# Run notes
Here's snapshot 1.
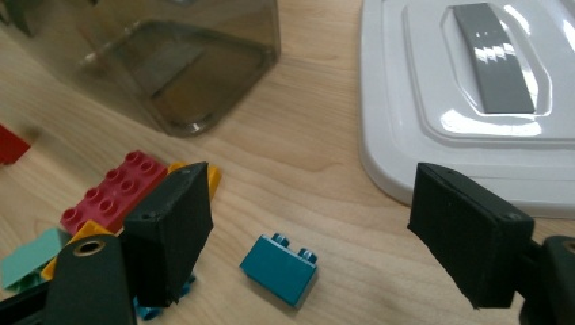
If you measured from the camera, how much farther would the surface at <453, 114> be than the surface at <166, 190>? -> around 10.0cm
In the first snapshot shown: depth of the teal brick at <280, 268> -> around 13.3cm
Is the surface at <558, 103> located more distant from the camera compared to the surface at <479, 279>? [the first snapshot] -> yes
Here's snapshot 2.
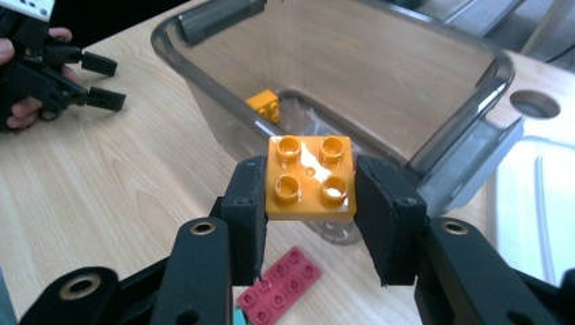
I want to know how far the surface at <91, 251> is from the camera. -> around 26.5cm
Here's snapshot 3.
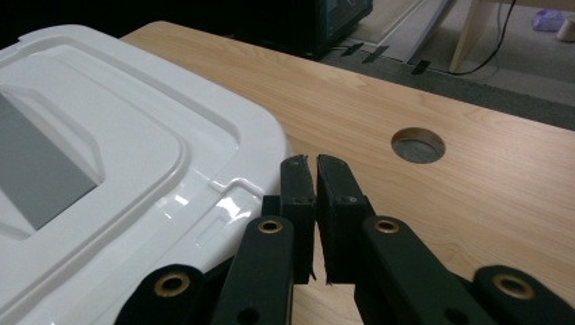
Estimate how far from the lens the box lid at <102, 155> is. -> around 16.4cm
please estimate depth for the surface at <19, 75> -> around 21.4cm
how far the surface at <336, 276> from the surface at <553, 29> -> around 209.7cm
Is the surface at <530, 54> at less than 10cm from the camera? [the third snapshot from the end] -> no
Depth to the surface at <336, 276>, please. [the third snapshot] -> around 7.8cm
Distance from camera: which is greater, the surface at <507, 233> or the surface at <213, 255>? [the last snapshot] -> the surface at <507, 233>
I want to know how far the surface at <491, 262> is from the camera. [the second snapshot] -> around 5.6cm
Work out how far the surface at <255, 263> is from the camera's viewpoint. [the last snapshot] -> around 5.7cm
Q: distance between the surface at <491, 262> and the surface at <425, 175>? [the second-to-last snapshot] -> around 9.2cm
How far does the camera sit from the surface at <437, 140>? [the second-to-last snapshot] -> around 15.2cm
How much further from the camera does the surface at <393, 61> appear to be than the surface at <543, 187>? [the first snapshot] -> around 7.1cm
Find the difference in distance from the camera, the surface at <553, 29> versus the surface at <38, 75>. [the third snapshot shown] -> around 129.4cm
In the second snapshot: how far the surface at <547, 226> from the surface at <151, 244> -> around 33.8cm
